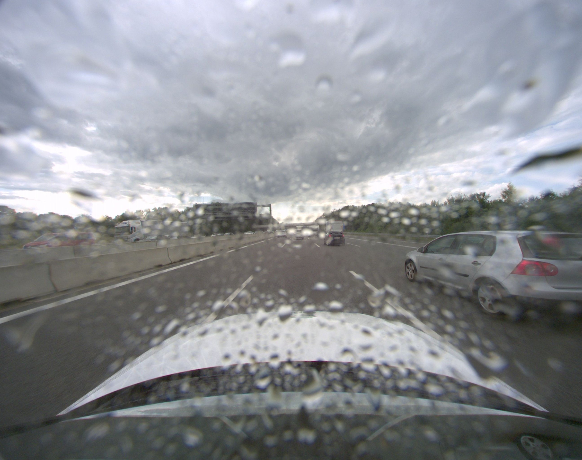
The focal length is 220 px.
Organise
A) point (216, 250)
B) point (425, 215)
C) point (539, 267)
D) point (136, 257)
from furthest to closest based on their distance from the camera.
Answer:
point (425, 215), point (216, 250), point (136, 257), point (539, 267)

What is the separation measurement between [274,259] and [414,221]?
48.0 m

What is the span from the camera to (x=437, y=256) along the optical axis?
5.19 metres

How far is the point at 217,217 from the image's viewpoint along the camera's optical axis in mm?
70935

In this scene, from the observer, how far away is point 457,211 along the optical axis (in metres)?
42.2

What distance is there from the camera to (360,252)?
14.3 meters

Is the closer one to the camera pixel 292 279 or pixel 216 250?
pixel 292 279

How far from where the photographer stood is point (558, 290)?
8.99 ft

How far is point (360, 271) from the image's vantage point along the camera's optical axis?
7874 mm

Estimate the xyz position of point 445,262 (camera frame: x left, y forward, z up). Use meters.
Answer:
(-3.35, 4.84, -0.73)

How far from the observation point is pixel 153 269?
8.78m

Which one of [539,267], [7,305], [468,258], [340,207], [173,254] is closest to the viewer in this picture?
[539,267]

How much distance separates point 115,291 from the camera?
5819 mm

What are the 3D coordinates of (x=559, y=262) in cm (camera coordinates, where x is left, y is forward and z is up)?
(-329, 271, -42)

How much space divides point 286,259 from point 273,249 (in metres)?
6.51

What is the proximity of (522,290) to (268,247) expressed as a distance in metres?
18.0

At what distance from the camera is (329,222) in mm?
42620

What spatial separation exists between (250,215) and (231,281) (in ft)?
211

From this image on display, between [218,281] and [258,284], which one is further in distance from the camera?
[218,281]

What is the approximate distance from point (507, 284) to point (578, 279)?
34.3 inches

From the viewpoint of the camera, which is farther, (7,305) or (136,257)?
(136,257)

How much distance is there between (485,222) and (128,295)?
40.4 m

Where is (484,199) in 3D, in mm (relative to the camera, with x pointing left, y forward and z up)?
(-34400, 39602, 5232)
